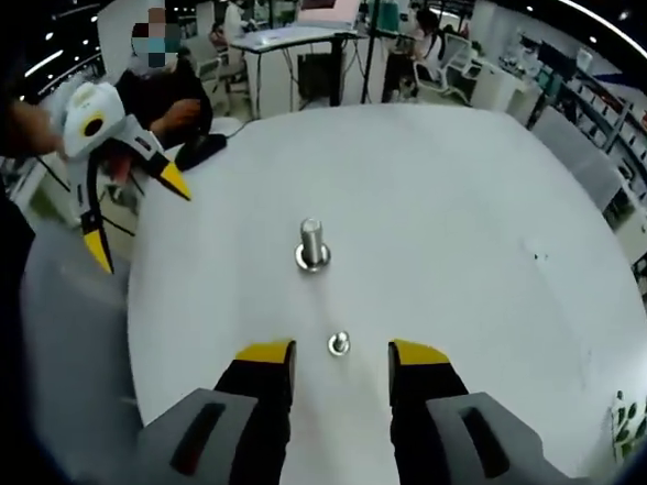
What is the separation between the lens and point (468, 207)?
31.1cm

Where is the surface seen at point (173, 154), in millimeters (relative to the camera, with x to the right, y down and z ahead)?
(-324, -187, 400)

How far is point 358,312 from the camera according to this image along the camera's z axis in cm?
22.9

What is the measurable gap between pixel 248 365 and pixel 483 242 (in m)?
0.324

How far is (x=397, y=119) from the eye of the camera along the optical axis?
45.5 cm

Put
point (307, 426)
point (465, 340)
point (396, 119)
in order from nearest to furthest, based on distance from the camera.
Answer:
point (307, 426)
point (465, 340)
point (396, 119)

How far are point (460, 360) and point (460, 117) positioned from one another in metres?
0.615

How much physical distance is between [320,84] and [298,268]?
2102mm

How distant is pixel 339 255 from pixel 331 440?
200mm

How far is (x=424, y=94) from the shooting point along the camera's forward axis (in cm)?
206.7

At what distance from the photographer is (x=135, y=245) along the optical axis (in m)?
0.276

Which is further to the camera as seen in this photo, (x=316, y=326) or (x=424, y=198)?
(x=424, y=198)

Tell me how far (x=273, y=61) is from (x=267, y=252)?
1.835 meters

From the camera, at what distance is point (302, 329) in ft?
0.723

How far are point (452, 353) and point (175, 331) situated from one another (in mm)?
304

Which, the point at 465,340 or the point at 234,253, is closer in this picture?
the point at 465,340

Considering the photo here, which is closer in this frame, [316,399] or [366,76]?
[316,399]

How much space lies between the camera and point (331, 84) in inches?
26.97

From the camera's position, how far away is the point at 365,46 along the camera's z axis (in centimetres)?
128.7

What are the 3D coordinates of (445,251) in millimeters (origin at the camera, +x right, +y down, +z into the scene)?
(154, 11, 268)

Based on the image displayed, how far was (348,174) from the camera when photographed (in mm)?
344

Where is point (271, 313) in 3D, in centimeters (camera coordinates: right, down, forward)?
(-5.4, 7.4, 22.9)

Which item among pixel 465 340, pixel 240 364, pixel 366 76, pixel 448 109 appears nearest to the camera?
pixel 240 364
